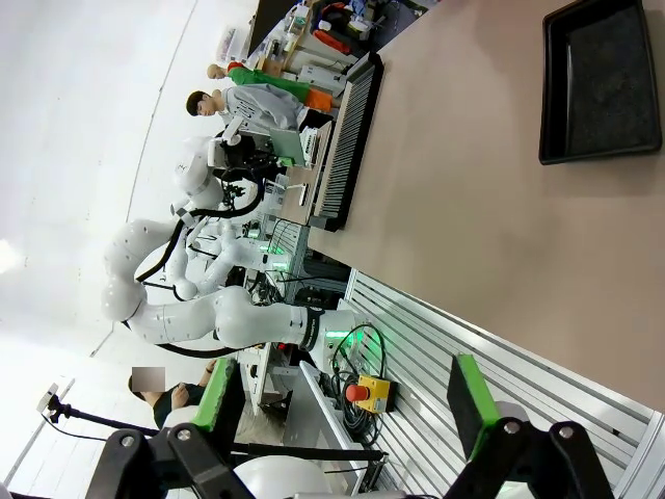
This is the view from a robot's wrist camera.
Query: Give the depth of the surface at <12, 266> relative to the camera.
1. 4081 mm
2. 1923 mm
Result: 1
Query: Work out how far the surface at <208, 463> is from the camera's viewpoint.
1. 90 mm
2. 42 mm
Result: 1
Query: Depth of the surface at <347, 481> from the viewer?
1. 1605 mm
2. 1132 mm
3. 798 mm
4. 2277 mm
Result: 3
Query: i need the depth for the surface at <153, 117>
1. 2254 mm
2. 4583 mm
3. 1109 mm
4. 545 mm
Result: 2
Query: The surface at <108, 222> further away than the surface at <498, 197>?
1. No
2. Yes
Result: 2
